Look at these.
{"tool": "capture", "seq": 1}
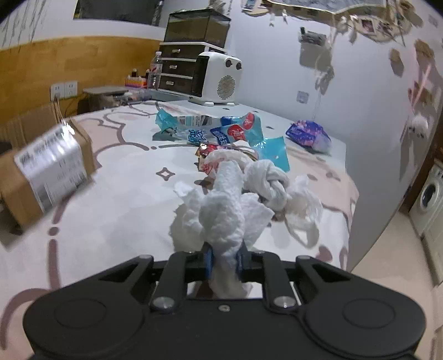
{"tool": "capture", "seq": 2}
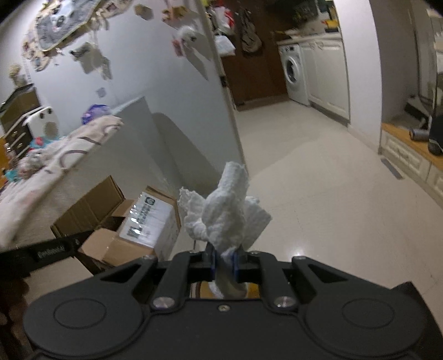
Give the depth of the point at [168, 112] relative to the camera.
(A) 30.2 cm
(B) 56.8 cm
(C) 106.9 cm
C

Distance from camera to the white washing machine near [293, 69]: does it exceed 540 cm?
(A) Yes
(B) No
B

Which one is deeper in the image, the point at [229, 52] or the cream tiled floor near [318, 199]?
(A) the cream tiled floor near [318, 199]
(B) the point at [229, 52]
B

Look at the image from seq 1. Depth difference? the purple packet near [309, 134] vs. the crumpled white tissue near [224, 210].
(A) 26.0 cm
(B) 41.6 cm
B

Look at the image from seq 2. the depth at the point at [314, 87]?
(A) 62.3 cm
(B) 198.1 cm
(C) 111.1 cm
B

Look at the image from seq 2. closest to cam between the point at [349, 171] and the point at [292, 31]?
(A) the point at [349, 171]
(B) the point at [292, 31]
A

